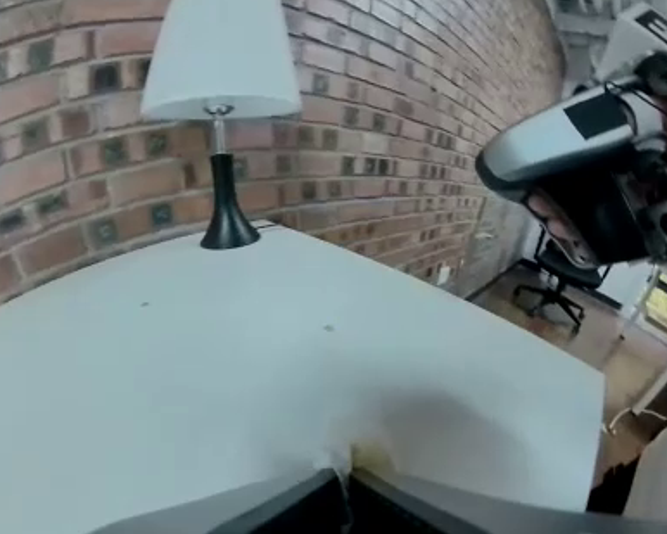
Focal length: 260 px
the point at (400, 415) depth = 0.130 m.
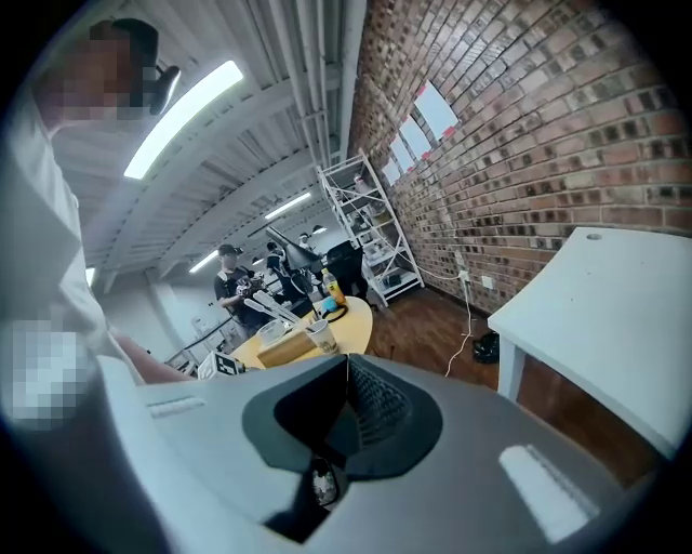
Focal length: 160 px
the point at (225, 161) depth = 1.906 m.
